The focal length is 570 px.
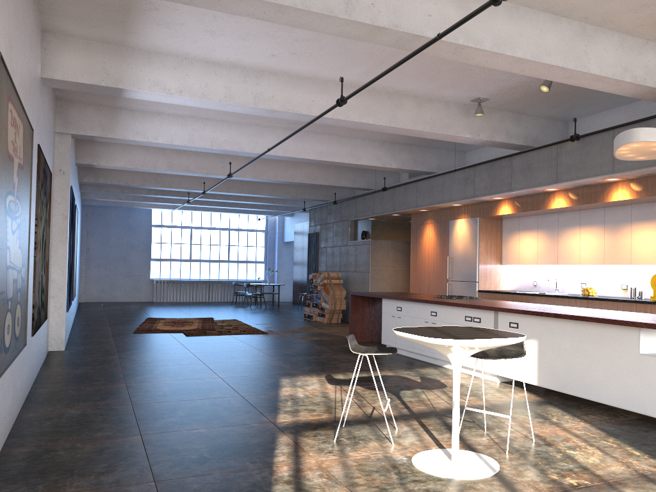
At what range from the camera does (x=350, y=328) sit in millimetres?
10800

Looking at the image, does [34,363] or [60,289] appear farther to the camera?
[60,289]

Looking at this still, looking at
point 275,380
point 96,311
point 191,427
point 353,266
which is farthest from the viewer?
point 96,311

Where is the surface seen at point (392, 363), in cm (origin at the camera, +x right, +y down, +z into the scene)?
(60, 157, 844)

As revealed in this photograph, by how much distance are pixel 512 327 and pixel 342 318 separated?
8.91 m

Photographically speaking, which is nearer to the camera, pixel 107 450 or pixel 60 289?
pixel 107 450

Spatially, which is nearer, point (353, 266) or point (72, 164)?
point (72, 164)

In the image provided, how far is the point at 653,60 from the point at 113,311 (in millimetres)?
15340

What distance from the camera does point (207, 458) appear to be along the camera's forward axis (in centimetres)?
409

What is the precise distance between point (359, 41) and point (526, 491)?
496 centimetres

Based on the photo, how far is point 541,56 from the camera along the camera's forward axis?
5.60 metres

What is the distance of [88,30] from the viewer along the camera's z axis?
247 inches

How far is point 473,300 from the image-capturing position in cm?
840

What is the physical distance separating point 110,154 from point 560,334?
984 centimetres

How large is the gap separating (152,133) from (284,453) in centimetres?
704

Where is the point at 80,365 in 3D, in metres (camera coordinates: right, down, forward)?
(-3.72, 1.46, 7.76)

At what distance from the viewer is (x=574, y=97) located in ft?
27.2

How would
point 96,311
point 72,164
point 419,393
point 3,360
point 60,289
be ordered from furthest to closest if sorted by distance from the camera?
point 96,311 > point 72,164 > point 60,289 > point 419,393 > point 3,360

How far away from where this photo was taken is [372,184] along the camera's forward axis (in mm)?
14547

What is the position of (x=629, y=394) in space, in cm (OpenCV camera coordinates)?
(261, 128, 534)

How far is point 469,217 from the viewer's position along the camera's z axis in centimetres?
1116

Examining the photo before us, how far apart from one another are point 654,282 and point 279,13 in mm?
6190

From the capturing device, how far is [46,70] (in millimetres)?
6366
